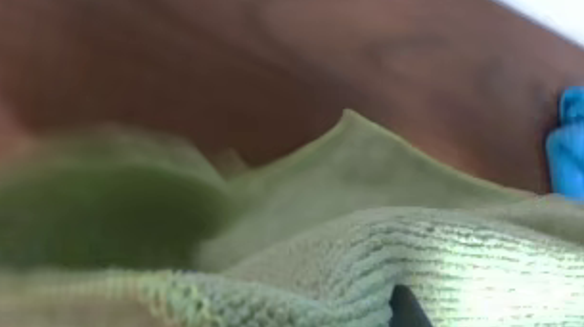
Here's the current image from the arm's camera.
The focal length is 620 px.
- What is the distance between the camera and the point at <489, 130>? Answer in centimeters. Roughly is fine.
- 54 centimeters
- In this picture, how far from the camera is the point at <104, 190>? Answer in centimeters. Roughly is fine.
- 33 centimeters
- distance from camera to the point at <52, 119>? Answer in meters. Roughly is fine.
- 0.32 meters
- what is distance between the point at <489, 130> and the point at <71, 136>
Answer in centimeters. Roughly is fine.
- 36 centimeters
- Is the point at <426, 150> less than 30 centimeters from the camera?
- no
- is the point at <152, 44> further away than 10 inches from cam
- yes
